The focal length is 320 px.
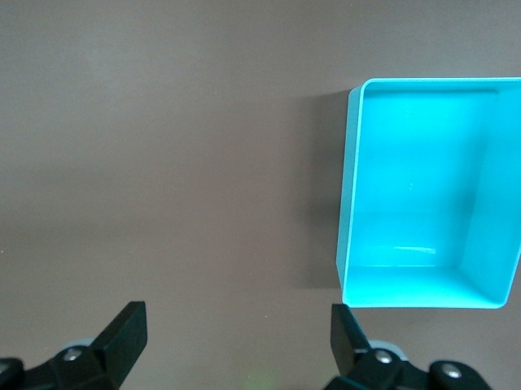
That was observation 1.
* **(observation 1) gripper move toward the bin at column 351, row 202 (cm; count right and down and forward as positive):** 13, -2, 25
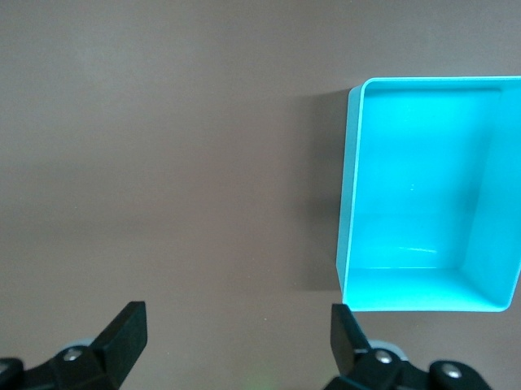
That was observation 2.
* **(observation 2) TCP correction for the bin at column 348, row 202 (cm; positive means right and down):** 13, -2
